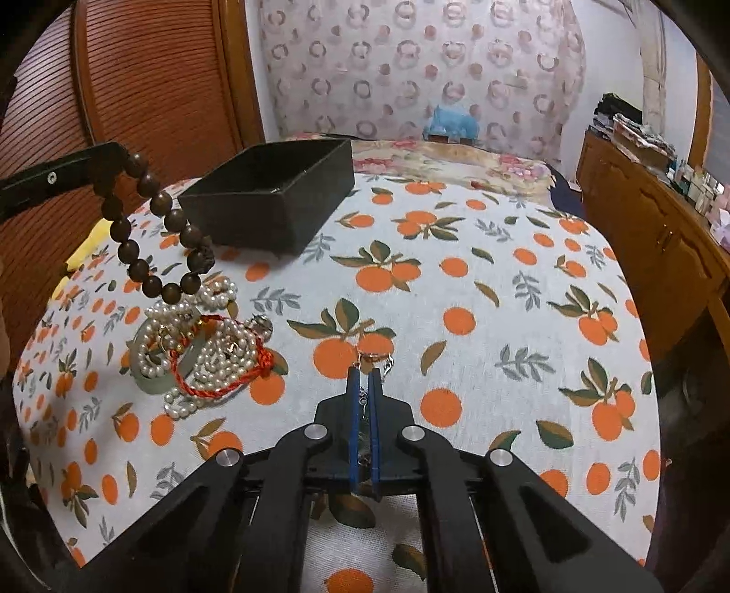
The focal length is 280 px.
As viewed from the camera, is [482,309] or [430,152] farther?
[430,152]

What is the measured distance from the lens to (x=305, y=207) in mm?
205

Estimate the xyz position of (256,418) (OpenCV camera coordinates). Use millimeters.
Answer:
(-57, 59, 134)

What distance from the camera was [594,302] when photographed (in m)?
0.164

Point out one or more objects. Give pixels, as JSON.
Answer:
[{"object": "thin silver chain necklace", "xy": [388, 365]}]

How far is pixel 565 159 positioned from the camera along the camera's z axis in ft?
4.669

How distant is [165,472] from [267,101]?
2.486 meters

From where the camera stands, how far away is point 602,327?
0.489 ft

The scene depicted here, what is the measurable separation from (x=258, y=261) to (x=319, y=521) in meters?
0.190

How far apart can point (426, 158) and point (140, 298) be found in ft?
3.919

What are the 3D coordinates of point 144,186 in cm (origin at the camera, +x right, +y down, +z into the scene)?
(-11.1, -6.1, 10.0)

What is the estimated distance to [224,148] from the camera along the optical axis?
41.65 inches

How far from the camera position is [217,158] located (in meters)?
1.040

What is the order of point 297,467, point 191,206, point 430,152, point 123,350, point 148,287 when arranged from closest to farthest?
point 297,467 → point 148,287 → point 123,350 → point 191,206 → point 430,152

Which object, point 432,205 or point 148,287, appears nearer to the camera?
point 148,287

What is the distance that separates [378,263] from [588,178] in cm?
205.5

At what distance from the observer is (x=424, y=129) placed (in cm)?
168.5

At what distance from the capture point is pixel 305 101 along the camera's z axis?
169.9 centimetres
